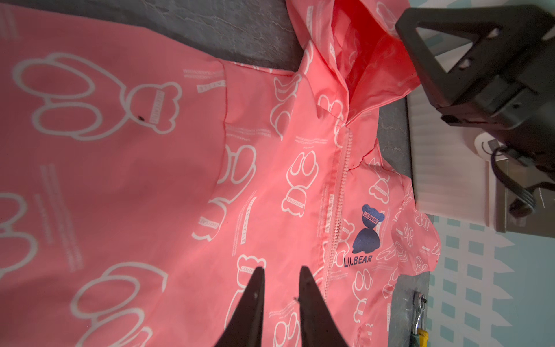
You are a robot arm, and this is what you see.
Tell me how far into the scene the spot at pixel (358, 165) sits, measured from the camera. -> 26.4 centimeters
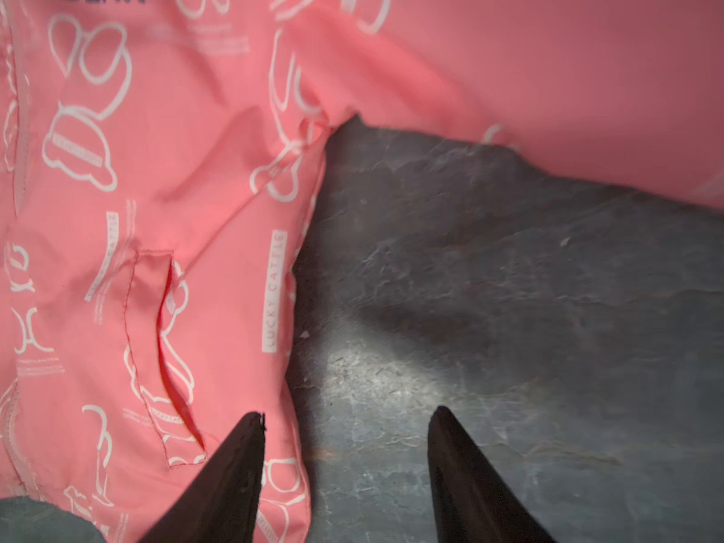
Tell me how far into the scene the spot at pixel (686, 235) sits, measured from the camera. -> 10.4 centimeters
